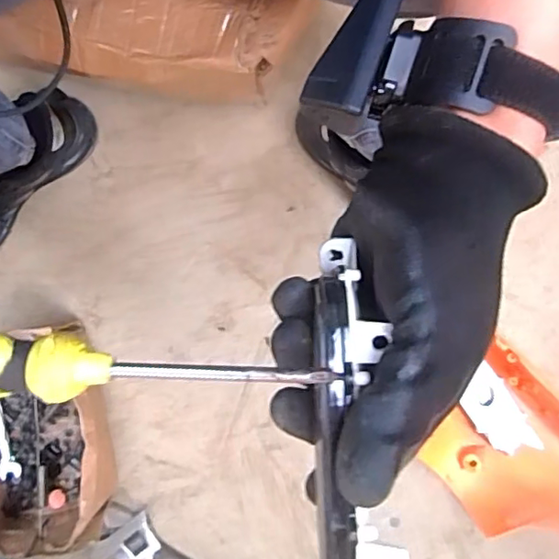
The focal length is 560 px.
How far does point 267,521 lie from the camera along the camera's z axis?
0.686 metres

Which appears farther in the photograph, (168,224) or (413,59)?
(168,224)

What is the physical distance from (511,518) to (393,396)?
1.775 feet

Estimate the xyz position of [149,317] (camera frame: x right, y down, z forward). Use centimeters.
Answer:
(-15.6, 4.1, 66.9)

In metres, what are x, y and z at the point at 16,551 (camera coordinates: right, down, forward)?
(-0.264, 0.264, 0.584)

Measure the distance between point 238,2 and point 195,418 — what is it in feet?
1.512

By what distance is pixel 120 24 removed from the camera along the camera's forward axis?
1.631ft

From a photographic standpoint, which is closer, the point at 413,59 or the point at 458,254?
the point at 458,254

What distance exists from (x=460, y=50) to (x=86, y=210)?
0.553 meters

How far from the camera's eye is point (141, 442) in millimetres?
670

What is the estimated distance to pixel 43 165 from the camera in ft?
1.927

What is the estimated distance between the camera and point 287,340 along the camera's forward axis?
250mm

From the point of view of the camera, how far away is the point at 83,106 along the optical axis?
653 mm

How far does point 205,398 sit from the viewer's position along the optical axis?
68.0 centimetres

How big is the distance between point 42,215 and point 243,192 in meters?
0.253

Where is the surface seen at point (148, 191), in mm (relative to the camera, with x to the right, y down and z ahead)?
(-164, -111, 676)

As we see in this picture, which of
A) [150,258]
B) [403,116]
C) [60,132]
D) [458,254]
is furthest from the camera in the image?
[150,258]

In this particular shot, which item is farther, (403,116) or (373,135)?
(373,135)

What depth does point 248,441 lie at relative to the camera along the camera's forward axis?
68.3cm

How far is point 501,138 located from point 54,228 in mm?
591

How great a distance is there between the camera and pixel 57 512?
2.143ft

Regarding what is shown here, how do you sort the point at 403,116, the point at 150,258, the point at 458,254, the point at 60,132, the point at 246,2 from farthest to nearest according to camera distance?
1. the point at 150,258
2. the point at 60,132
3. the point at 246,2
4. the point at 403,116
5. the point at 458,254

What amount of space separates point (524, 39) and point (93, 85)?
581 mm
